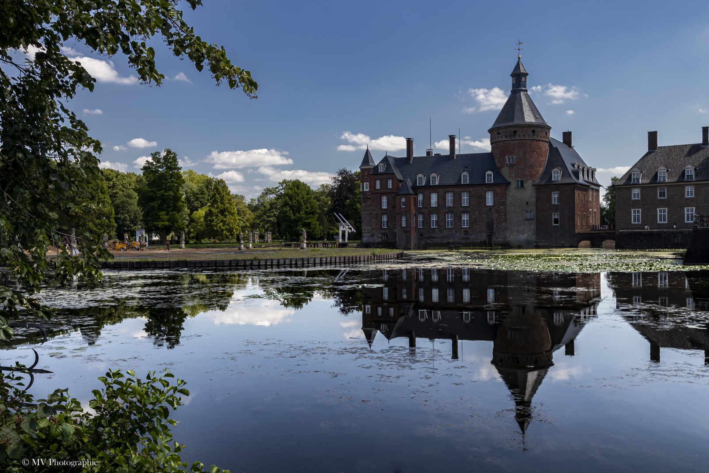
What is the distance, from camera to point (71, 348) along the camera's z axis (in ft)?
33.0

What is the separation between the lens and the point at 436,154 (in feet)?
234

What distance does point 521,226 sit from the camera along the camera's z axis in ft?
208

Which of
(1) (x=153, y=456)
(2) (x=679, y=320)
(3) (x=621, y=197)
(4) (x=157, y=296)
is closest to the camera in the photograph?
(1) (x=153, y=456)

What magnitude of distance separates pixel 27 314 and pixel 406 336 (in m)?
10.7

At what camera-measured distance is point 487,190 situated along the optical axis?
2554 inches

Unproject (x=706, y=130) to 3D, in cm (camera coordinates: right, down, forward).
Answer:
(3762, -1132, 5584)

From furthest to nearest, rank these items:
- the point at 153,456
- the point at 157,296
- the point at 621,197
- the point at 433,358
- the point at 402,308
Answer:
the point at 621,197, the point at 157,296, the point at 402,308, the point at 433,358, the point at 153,456

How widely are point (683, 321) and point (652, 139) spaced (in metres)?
55.8

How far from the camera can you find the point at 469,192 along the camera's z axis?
65935 millimetres

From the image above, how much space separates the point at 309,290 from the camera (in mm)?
19813

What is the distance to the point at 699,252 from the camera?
3106 centimetres

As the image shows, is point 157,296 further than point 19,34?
Yes

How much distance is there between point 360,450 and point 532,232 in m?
61.5

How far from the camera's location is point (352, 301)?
1644 cm

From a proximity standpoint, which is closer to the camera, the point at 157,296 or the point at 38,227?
the point at 38,227

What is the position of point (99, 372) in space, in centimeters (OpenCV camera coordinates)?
(-404, 216, 828)

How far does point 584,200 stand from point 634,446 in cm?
6448

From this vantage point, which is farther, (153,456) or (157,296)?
(157,296)

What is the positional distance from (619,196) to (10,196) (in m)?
64.2

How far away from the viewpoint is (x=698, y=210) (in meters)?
55.3

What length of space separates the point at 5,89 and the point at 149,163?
241ft

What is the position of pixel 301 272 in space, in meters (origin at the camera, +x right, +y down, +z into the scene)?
(-2.97, 2.04, 29.52)
